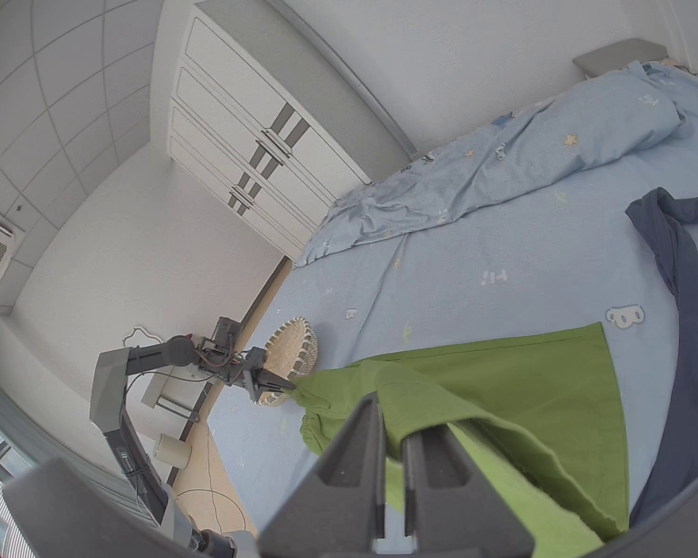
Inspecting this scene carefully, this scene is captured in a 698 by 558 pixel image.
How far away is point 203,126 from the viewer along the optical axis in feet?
4.966

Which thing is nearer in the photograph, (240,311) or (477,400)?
(477,400)

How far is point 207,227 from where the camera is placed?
10.188ft

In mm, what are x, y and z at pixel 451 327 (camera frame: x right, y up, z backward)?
(181, -88, -404)

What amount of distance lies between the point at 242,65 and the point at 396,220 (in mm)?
1242

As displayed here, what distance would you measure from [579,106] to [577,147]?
16.3 centimetres

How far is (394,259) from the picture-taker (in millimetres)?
684

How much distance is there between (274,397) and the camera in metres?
0.557

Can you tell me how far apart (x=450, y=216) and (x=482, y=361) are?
0.406 meters

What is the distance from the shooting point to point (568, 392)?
0.653ft

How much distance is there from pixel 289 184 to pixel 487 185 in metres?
1.472

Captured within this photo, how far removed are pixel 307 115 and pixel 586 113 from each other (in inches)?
48.55

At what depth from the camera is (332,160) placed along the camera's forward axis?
4.379ft

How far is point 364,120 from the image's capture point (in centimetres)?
137.1

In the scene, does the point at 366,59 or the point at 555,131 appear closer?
the point at 555,131

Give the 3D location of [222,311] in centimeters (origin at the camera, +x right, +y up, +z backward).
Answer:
(-171.9, -43.3, -314.0)

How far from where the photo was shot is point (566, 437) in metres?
0.173

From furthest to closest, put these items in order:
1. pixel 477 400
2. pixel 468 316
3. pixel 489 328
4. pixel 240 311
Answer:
pixel 240 311 → pixel 468 316 → pixel 489 328 → pixel 477 400

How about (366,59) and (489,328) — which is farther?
(366,59)

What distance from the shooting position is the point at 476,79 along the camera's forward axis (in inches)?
38.40

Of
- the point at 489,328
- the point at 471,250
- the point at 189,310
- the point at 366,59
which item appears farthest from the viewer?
the point at 189,310

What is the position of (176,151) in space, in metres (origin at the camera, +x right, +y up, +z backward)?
(-1.676, 1.170, -1.913)

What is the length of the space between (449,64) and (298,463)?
1.796m
